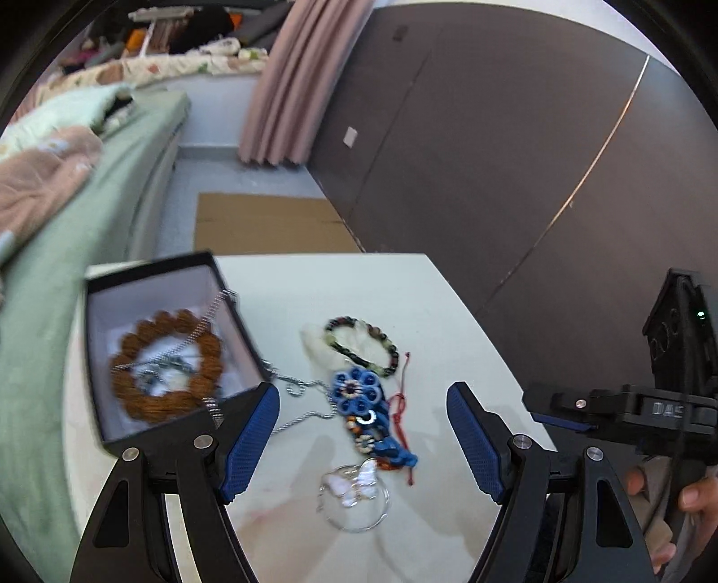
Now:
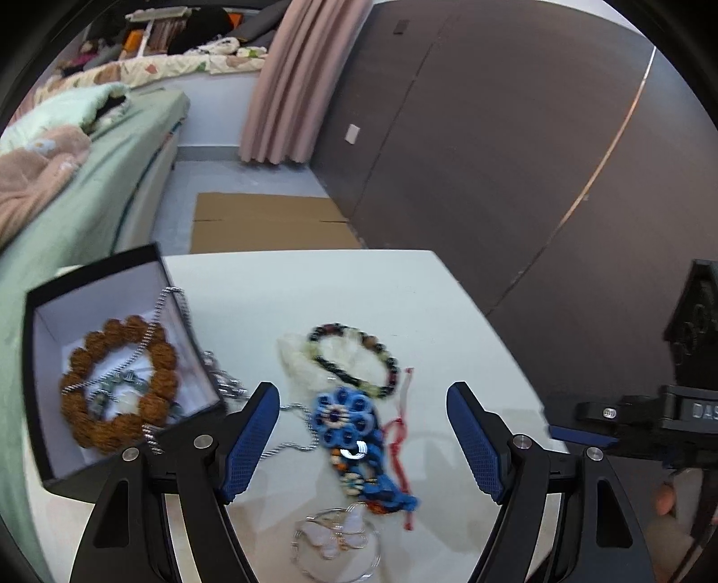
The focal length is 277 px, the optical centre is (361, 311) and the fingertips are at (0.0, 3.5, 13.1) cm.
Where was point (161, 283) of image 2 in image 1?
[212, 284]
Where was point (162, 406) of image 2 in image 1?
[210, 386]
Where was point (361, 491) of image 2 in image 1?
[372, 449]
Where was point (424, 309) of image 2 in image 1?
[419, 306]
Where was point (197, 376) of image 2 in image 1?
[239, 364]
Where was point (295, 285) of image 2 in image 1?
[311, 284]
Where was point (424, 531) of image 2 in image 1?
[423, 487]
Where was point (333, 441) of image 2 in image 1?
[349, 409]
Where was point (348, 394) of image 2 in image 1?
[360, 372]
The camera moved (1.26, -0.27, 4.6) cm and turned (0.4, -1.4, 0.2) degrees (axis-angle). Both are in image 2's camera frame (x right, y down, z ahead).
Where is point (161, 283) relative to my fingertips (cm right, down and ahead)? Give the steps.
In image 1: (212, 284)
Lens distortion: too large to triangulate
Estimated depth ≈ 14.5 cm
Right of the camera ≈ -13.0 cm
Down from the camera ≈ -1.8 cm
From the fingertips = (right, down, depth) − fingertips = (-13.0, -1.8, 14.5) − (0.0, 3.5, 13.1) = (-13.0, -5.3, 1.4) cm
Between the fingers? no
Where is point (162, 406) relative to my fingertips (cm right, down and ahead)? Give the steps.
In image 1: (210, 386)
Lens distortion: too large to triangulate
Estimated depth ≈ 11.5 cm
Right of the camera ≈ -10.7 cm
Down from the camera ≈ 5.1 cm
From the fingertips = (right, down, depth) − fingertips = (-10.7, 5.1, 11.5) − (0.0, 3.5, 13.1) = (-10.7, 1.6, -1.6) cm
Between the fingers? no
